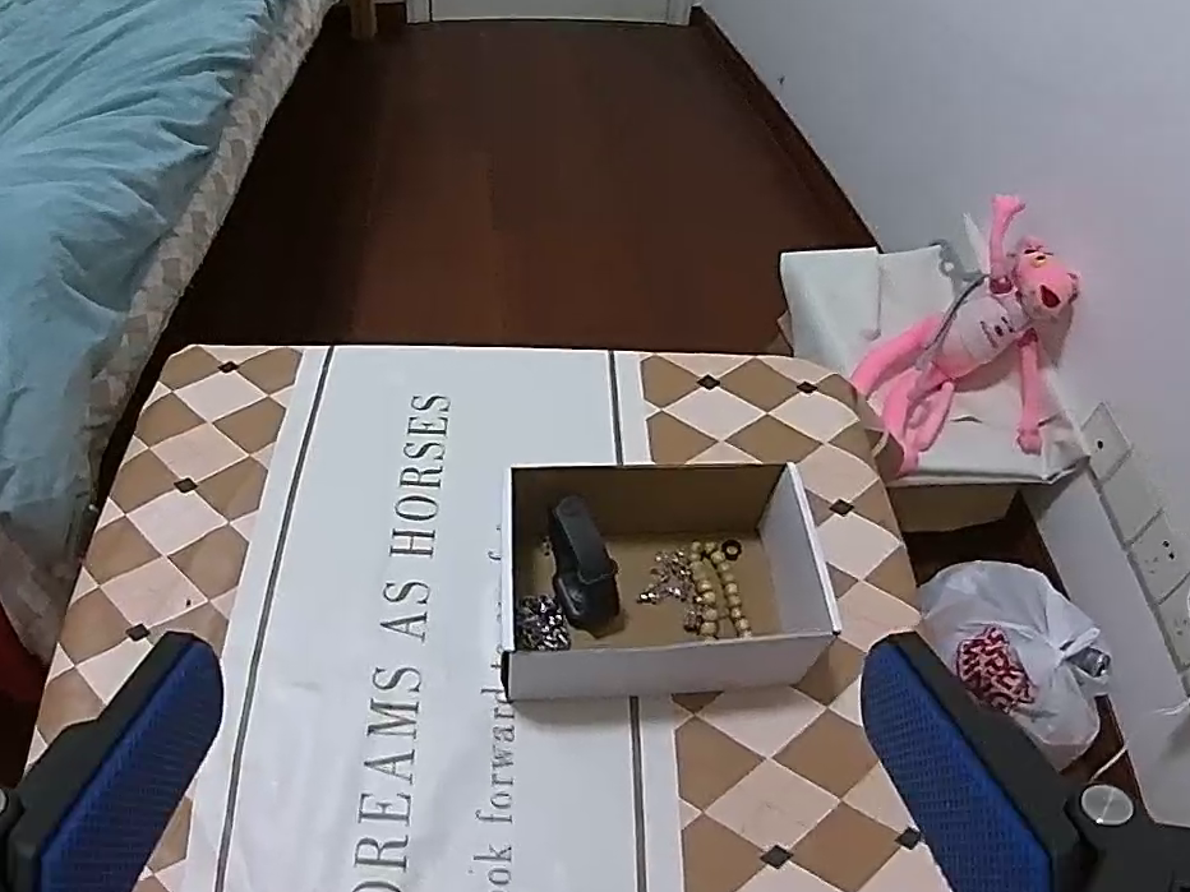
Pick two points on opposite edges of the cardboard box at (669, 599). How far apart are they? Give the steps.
True span: about 13.6 cm
Endpoints: (667, 466), (672, 694)
Span in pixels = sqrt((672 - 667)^2 + (694 - 466)^2) = 228 px
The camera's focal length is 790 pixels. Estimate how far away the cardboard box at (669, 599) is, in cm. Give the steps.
Depth = focal length * true span / span in pixels = 790 * 13.6 / 228 = 47.1 cm
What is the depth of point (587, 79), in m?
2.02
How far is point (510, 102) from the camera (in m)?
1.90
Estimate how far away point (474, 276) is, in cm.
139.6
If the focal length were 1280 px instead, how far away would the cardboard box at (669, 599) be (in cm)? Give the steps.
Depth = focal length * true span / span in pixels = 1280 * 13.6 / 228 = 76.4 cm
